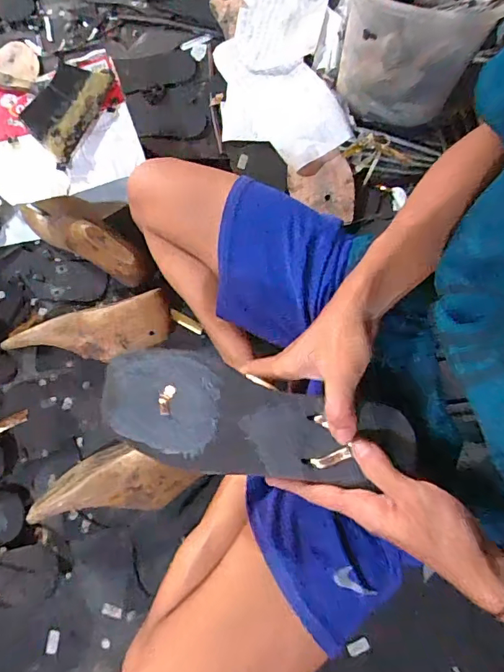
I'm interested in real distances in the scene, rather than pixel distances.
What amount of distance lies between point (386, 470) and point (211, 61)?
2.343ft

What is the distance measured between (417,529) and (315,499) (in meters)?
0.079

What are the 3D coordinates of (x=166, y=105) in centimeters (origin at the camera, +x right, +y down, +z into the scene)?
(-14.7, -39.5, 72.4)

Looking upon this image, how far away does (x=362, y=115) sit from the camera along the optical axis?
740 mm

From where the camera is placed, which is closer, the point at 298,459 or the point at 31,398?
the point at 298,459

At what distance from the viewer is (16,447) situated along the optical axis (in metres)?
0.611

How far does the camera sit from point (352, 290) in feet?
1.303

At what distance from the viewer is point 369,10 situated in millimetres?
577

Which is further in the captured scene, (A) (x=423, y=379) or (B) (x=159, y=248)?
(B) (x=159, y=248)

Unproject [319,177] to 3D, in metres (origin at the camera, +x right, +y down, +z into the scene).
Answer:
(0.102, -0.250, 0.702)

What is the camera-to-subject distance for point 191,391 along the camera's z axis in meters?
0.406

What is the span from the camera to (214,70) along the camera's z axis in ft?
2.444

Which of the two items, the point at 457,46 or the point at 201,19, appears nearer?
the point at 457,46

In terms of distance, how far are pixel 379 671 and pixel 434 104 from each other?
2.511 ft

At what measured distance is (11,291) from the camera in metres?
0.650

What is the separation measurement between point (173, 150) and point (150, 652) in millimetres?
648

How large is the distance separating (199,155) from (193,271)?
23.1 cm

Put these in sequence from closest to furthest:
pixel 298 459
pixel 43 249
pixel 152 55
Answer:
pixel 298 459, pixel 43 249, pixel 152 55

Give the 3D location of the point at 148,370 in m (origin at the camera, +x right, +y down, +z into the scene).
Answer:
(-0.096, 0.030, 0.411)

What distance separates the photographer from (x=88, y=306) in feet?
2.153

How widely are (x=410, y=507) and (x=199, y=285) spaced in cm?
35.6

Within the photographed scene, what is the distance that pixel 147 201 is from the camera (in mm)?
569

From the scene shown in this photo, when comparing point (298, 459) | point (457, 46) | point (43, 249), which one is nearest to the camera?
point (298, 459)
